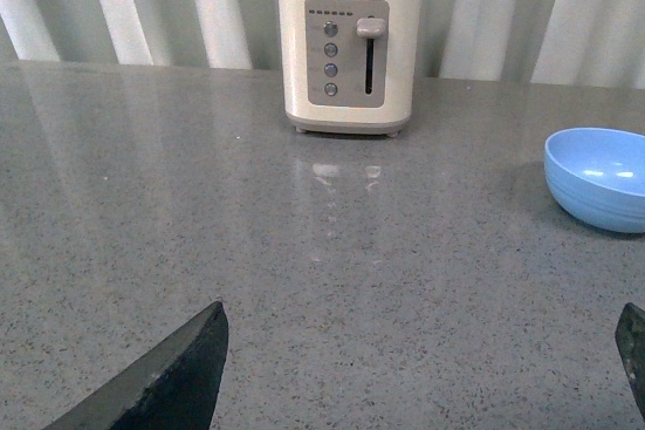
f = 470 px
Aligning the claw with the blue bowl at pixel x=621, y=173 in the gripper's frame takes 22.5 centimeters to the right and 11.2 centimeters down.
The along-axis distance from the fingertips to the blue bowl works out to 32.6 centimeters.
